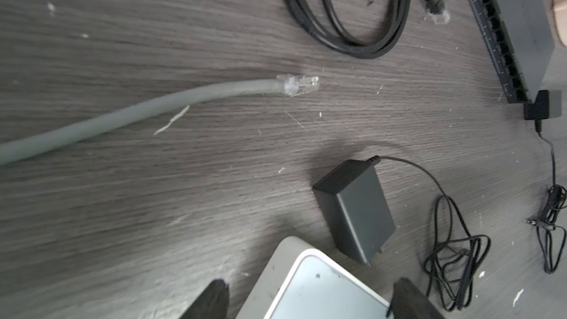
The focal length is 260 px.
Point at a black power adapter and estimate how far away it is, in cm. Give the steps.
Position in the image: (355, 210)
Endpoints: (324, 219), (388, 205)
Apparent size = sqrt((388 - 324)**2 + (219 - 205)**2) = 66 px
Physical size ~ 4.1 cm
Distance = focal length * physical size / apparent size = 260 * 4.1 / 66 = 16.2 cm
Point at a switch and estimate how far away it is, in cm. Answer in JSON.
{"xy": [513, 10], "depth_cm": 26.6}
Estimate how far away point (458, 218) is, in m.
0.261
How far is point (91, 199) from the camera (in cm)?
10.7
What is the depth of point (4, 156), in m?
0.092
